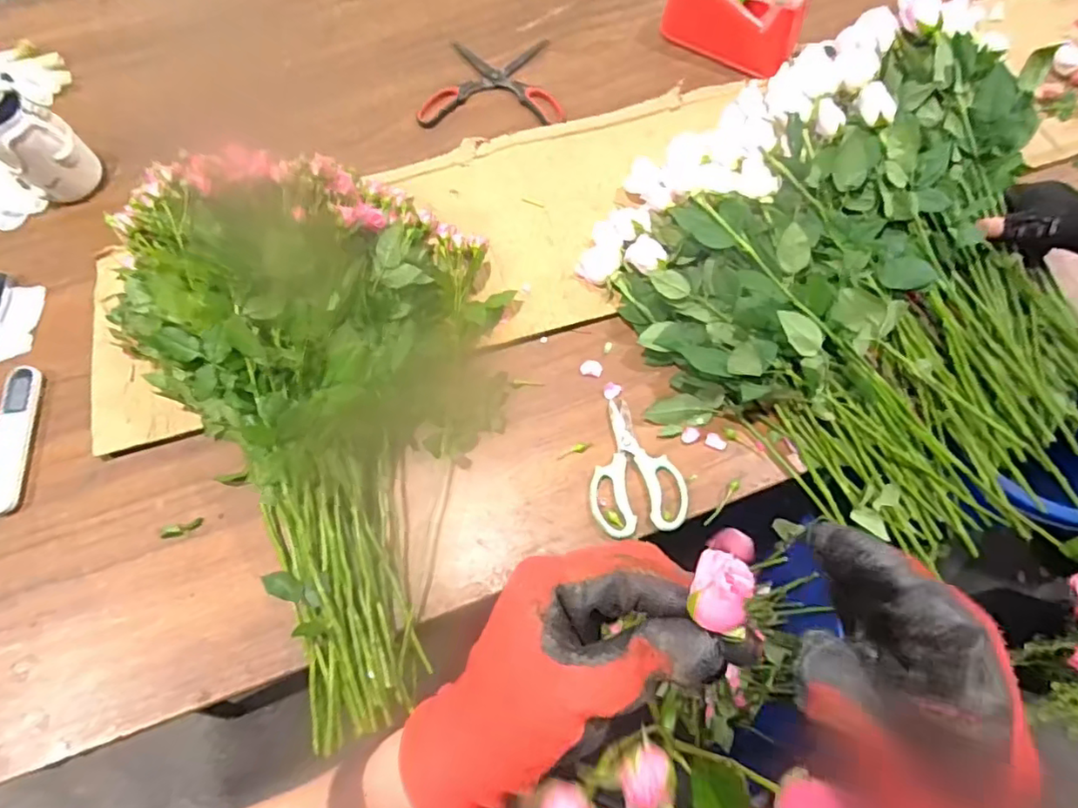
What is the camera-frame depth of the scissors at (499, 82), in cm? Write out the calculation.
Edges: (415, 117), (563, 110)
Actual span parallel to the image plane ≈ 22.1 cm
Span in the image = √((563 − 415)² + (117 − 110)²) = 148 px
Focal length ≈ 590 px
Distance = focal length × actual span / span in the image = 590 × 22.1 / 148 = 88.1 cm
